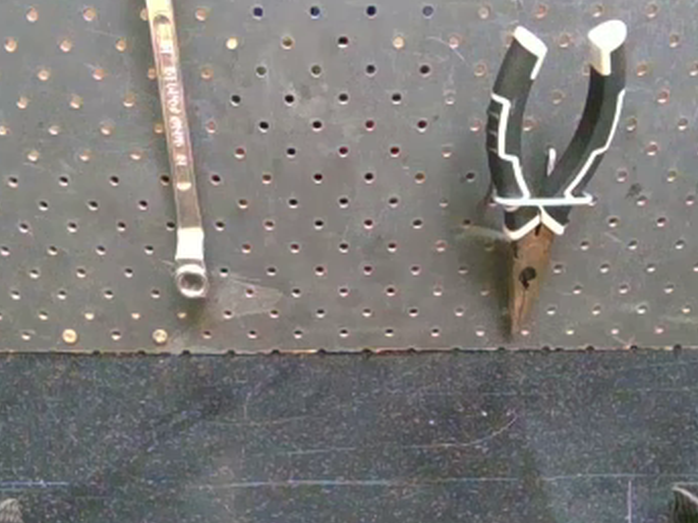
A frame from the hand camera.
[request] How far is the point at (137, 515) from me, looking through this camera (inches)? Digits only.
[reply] 10.8
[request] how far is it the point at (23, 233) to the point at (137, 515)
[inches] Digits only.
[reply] 6.5
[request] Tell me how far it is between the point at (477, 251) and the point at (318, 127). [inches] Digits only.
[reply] 4.2
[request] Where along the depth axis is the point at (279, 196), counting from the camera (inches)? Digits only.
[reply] 13.4
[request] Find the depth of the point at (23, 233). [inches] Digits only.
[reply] 13.5
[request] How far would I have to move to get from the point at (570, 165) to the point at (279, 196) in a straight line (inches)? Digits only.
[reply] 5.6
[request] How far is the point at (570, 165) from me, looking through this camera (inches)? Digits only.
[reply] 12.0
